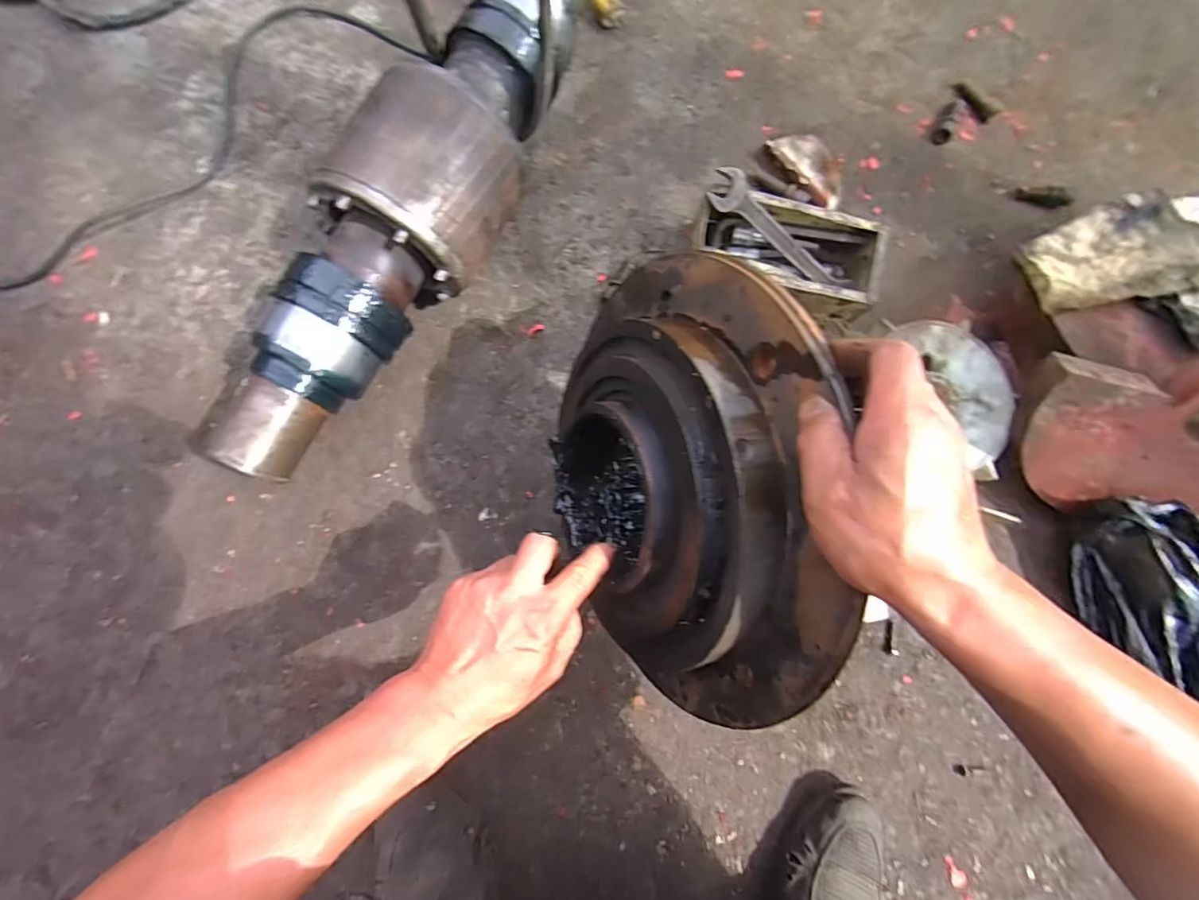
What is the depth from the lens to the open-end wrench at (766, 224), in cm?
60.6
